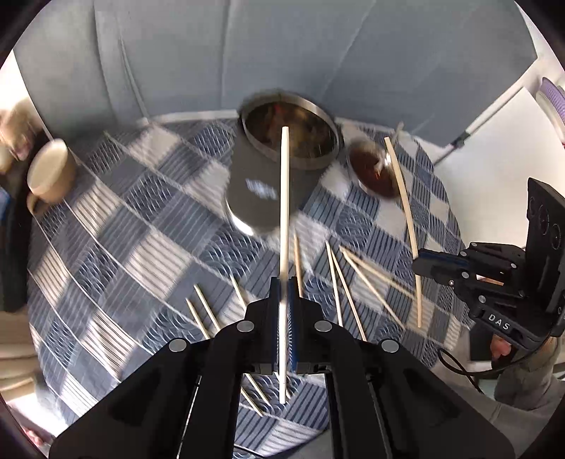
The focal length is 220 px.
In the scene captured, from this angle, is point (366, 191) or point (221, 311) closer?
point (221, 311)

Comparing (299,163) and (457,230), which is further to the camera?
(457,230)

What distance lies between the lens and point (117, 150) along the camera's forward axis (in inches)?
11.30

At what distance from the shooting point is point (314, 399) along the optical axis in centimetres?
24.5

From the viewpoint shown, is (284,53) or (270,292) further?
(284,53)

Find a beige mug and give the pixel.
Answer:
(49, 177)

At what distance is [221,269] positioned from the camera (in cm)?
28.0

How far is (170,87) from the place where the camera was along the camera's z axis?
26.9 centimetres

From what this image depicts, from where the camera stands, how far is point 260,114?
0.684ft

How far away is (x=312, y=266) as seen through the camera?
31.6 centimetres

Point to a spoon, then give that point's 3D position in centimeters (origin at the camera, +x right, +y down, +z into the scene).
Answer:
[398, 129], at (26.9, -23.0, 40.8)

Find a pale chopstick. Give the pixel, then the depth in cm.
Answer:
(284, 212), 13.2 cm

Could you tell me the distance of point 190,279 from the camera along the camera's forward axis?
10.37 inches

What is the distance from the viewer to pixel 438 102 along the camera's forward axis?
38.3 centimetres

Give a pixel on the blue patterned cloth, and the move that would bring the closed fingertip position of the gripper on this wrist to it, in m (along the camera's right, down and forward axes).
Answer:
(141, 230), offset (-0.198, -0.034, 0.133)

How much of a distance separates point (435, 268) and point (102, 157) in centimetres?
49.2

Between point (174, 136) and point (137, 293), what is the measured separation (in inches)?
10.51

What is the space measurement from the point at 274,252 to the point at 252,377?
182 millimetres

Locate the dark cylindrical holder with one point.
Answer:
[279, 177]

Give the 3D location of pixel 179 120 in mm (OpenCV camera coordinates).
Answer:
(-191, -205, 340)

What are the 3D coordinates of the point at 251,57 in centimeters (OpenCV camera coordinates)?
(-4.6, -26.8, 25.7)

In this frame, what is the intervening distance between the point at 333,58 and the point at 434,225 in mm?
433
